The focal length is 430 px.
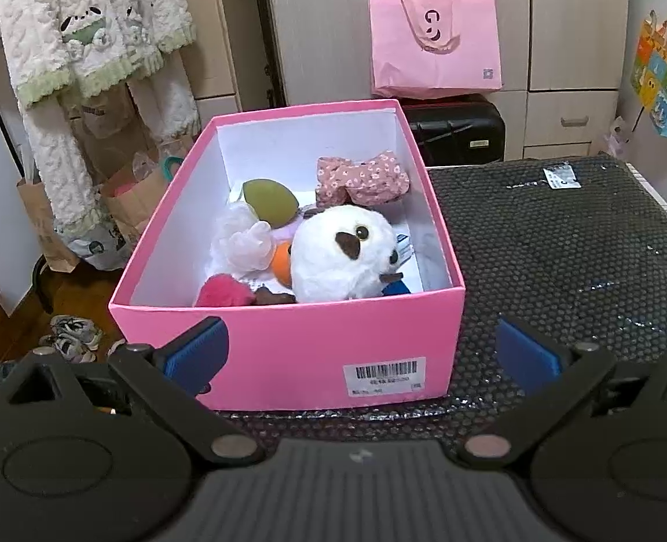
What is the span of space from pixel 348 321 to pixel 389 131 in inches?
11.07

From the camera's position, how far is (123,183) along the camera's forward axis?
3.673ft

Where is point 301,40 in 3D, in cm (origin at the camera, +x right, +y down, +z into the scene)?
(-8.8, -59.1, 100.1)

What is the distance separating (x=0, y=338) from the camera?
0.82 metres

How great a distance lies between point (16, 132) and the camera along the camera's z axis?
1101 millimetres

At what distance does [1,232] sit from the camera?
1.14m

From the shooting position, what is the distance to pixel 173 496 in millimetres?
48

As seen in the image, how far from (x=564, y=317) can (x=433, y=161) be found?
2.394ft

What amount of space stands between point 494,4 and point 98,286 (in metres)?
1.53

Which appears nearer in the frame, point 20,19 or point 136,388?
point 136,388

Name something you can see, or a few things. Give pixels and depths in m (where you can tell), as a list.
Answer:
- white plush (344, 253): 0.267 m
- floral bow (361, 172): 0.371 m
- pale puff (240, 242): 0.362 m
- orange ball (282, 259)
- pink box (295, 355): 0.245 m
- red pompom (224, 292): 0.324 m

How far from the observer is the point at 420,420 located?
0.909 ft

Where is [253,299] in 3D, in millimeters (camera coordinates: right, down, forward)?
(-62, 23, 332)

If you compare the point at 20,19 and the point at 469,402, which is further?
the point at 20,19

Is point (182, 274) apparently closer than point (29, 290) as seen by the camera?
Yes

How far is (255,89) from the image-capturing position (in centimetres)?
129.0

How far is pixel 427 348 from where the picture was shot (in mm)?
242

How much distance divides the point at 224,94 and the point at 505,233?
42.23 inches
